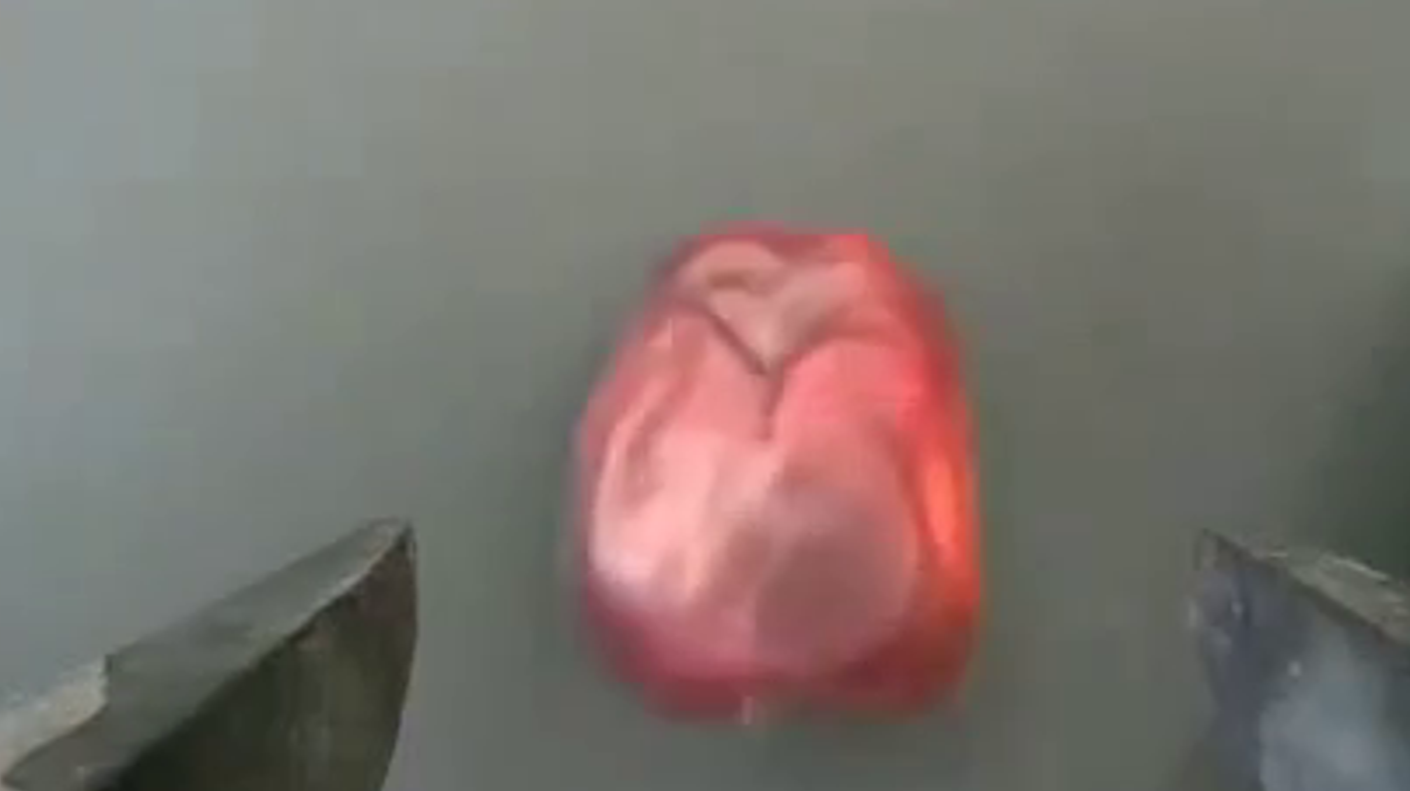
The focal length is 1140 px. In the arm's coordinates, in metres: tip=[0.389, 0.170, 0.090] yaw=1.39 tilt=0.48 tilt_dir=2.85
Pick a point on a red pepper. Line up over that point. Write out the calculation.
Red pepper: pixel (774, 470)
Spot straight below the gripper: (775, 559)
Error right in the picture ≈ 0.000 m
Error up in the picture ≈ 0.011 m
Picture right, in the arm's axes = (cos(yaw), sin(yaw)) = (cos(1.39), sin(1.39)) = (0.180, 0.984)
Picture up, in the arm's axes = (-sin(yaw), cos(yaw)) = (-0.984, 0.180)
Move = error right × picture right + error up × picture up = 0.000 × (0.180, 0.984) + 0.011 × (-0.984, 0.180) = (-0.011, 0.002) m
New position = tip + move = (0.389, 0.170) + (-0.011, 0.002) = (0.378, 0.172) m
Distance to move = √((-0.011)² + 0.002²) = 0.011 m
Lined up already (within 0.02 m)? 0.011 < 0.02, so yes
